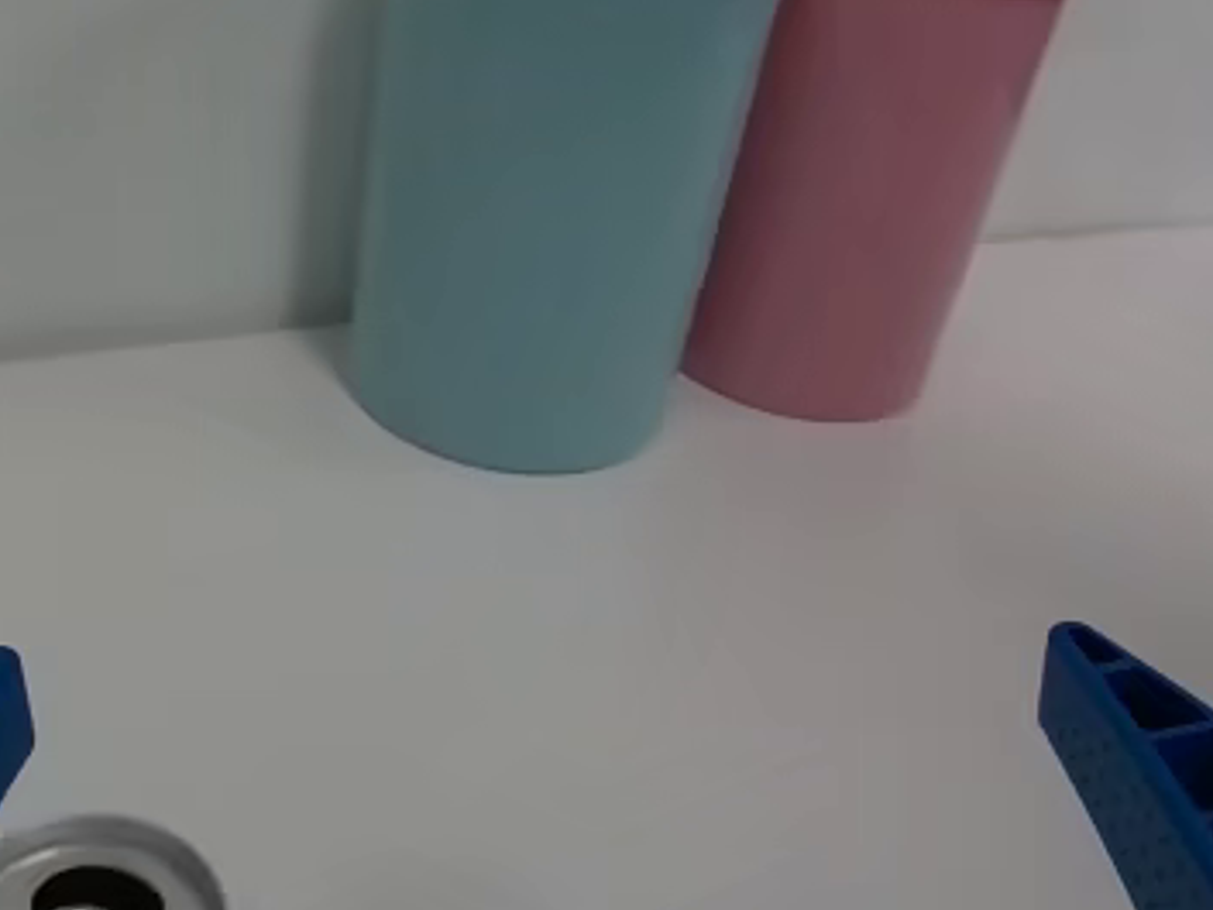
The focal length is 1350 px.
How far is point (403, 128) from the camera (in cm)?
53.9
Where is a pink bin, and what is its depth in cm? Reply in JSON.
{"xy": [888, 101], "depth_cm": 58.7}
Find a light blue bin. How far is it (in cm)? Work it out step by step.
Position in the image: (554, 125)
Endpoints: (372, 125), (717, 219)
Apparent size = √((717 − 372)² + (219 − 125)²) = 358 px
Real size ≈ 14.6 cm
Depth = focal length × real size / apparent size = 1350 × 14.6 / 358 = 55.1 cm
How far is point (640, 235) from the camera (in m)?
0.533
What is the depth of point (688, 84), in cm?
50.6
